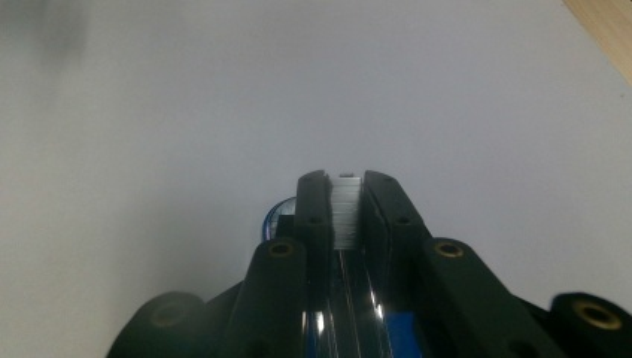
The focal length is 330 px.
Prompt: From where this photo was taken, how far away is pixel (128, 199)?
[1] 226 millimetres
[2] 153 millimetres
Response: 2

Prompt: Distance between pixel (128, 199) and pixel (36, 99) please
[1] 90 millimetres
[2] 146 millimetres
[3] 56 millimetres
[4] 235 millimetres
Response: 1

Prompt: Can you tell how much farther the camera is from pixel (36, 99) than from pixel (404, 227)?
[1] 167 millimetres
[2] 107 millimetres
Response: 2

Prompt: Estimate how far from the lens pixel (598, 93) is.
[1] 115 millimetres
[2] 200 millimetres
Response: 2

